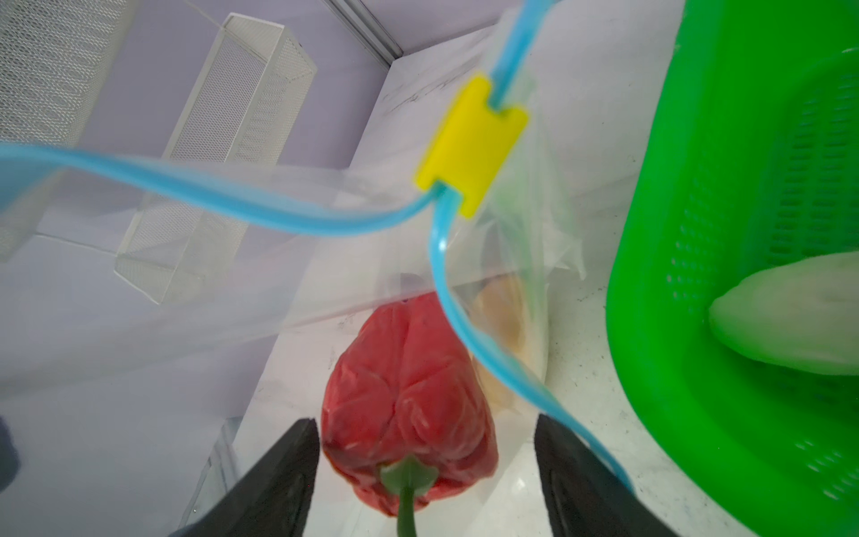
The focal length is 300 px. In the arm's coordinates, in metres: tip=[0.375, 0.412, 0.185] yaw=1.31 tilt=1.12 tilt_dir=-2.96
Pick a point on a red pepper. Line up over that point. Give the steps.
Red pepper: at (408, 394)
Where the gripper would land: (421, 431)
Offset right in the picture ≈ -0.003 m
Offset up in the picture ≈ 0.010 m
Picture right, in the arm's axes = (cos(yaw), sin(yaw)) = (cos(1.31), sin(1.31)) = (0.258, 0.966)
Picture up, in the arm's axes = (-sin(yaw), cos(yaw)) = (-0.966, 0.258)
Move = offset right × picture right + offset up × picture up = -0.003 × (0.258, 0.966) + 0.010 × (-0.966, 0.258) = (-0.010, 0.000) m
New position = tip + move = (0.375, 0.412) + (-0.010, 0.000) = (0.365, 0.412) m
Distance to move = √((-0.010)² + 0.000²) = 0.010 m
Lined up to begin with (within 0.02 m)? 0.010 < 0.02, so yes
